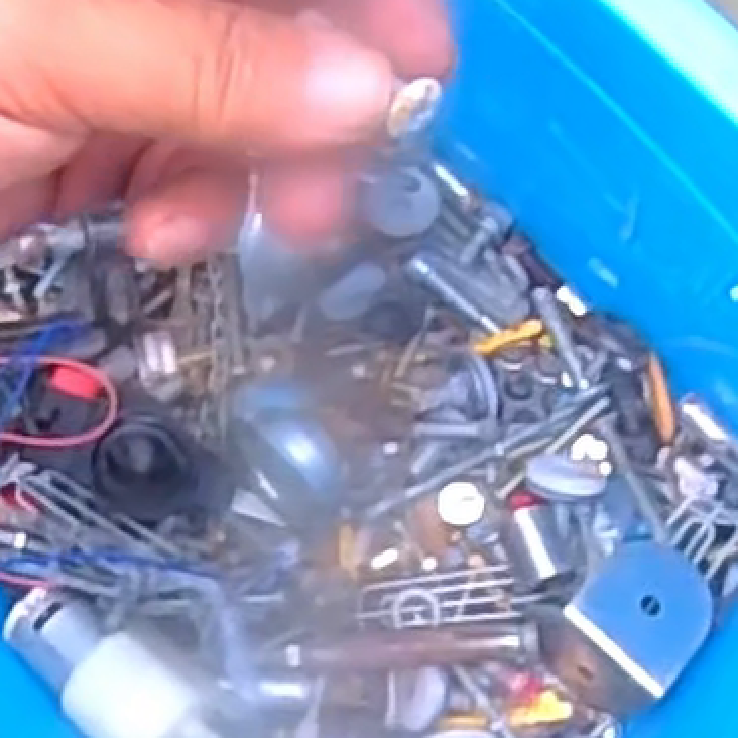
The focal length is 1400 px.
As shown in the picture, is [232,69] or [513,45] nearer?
[232,69]

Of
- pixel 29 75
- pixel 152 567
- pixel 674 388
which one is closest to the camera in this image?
pixel 29 75

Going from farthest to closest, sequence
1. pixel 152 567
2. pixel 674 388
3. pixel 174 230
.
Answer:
1. pixel 674 388
2. pixel 152 567
3. pixel 174 230

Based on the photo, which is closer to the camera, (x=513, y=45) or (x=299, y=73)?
(x=299, y=73)

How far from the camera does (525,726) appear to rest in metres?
0.480

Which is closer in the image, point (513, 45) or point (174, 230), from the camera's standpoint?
point (174, 230)

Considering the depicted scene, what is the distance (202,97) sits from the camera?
22.2 centimetres

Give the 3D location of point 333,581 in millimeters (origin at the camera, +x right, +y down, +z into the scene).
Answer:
(-12, 73, 485)

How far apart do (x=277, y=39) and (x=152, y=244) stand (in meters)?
0.043

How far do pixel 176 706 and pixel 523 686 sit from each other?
0.117m

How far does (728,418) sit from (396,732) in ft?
0.507

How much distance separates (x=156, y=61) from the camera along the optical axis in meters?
0.217

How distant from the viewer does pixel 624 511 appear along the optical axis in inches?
19.54

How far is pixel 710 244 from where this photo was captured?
50.5cm

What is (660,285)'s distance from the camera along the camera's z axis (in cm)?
49.6

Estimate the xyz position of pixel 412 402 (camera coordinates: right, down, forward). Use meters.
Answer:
(0.015, 0.012, 0.497)

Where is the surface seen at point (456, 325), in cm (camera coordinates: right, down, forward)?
(3.1, -1.5, 49.7)

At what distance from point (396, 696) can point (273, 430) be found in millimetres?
98

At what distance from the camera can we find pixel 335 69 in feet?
0.752

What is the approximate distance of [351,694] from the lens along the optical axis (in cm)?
48.2

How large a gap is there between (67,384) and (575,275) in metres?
0.180

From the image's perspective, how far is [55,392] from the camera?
0.460 m

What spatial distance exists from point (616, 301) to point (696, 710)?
142 millimetres
